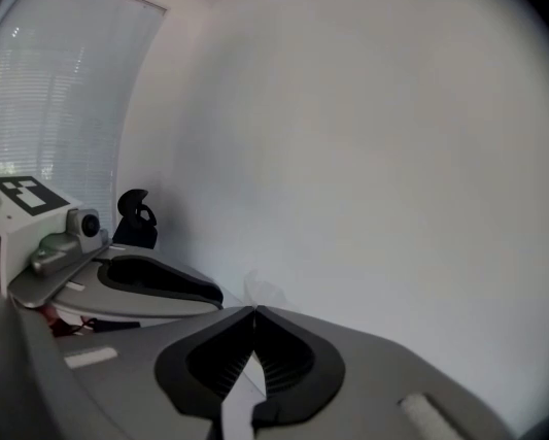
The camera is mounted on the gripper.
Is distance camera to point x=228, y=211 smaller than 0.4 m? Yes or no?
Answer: No
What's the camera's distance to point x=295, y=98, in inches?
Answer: Roughly 14.0 in
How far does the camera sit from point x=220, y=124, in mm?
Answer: Roughly 521 mm
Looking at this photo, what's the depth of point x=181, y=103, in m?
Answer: Roughly 0.717 m
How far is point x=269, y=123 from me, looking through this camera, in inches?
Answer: Roughly 16.0 in
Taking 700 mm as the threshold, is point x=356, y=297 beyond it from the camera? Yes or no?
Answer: No
